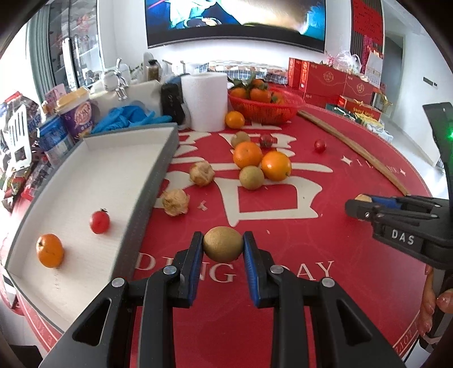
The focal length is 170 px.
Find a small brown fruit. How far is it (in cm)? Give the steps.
Location: (250, 175)
Edge pixels: (246, 166), (256, 189)
Span in the image = sqrt((256 - 246)^2 + (189 - 166)^2) = 25 px
Actual span: about 2.6 cm
Depth = focal length * actual span / span in the image = 170 * 2.6 / 25 = 17.7 cm
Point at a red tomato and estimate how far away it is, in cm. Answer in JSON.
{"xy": [99, 221], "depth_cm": 14.0}
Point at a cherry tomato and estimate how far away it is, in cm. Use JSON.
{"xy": [320, 145], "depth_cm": 23.9}
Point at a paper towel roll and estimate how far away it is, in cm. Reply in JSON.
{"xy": [205, 93], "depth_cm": 24.4}
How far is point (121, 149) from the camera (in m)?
0.261
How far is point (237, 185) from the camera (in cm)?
19.8
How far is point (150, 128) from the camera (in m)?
0.246
